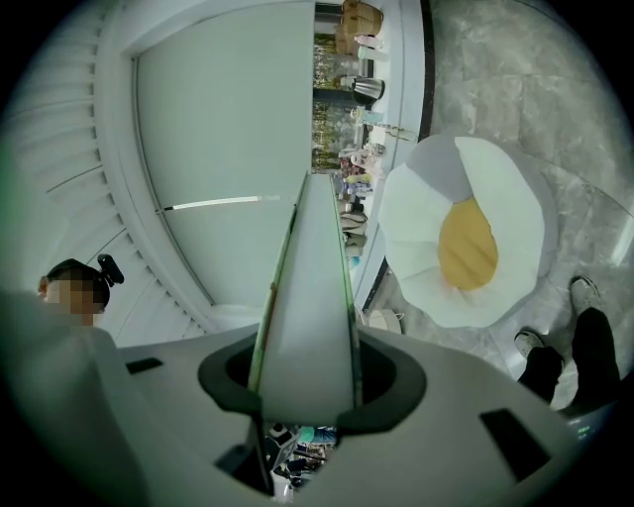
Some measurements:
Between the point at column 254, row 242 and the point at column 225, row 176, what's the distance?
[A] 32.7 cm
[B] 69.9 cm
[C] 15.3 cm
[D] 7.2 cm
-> [B] 69.9 cm
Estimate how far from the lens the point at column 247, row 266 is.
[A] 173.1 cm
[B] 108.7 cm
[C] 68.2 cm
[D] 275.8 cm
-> [A] 173.1 cm
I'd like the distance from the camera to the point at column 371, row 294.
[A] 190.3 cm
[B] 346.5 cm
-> [A] 190.3 cm
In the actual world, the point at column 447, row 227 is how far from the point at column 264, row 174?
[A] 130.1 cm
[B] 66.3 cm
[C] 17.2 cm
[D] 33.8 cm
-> [A] 130.1 cm
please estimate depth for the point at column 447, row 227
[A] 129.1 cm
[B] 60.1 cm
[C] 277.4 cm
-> [B] 60.1 cm
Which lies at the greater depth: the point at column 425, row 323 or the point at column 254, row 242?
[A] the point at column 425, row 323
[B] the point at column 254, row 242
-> [B] the point at column 254, row 242
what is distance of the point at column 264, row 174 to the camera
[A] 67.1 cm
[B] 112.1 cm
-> [B] 112.1 cm
